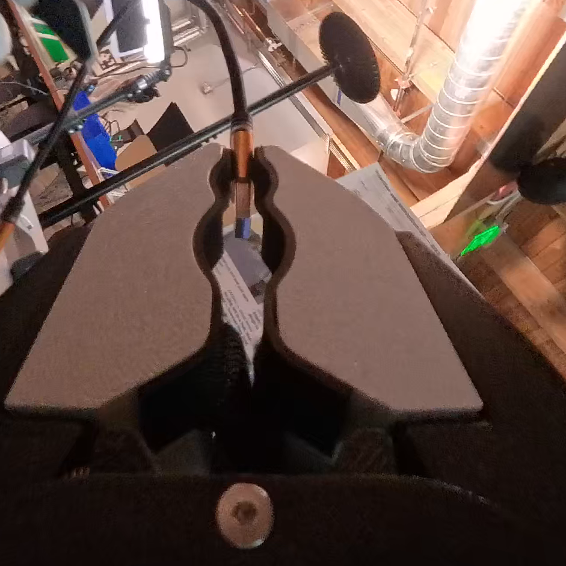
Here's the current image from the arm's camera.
What's the depth to the point at <286, 443>? 5.3 in
The point at <381, 282> or the point at <208, 544>: which one is nearer the camera? the point at <208, 544>
Distance between the point at <64, 430> and the point at <142, 342> please 0.6 in
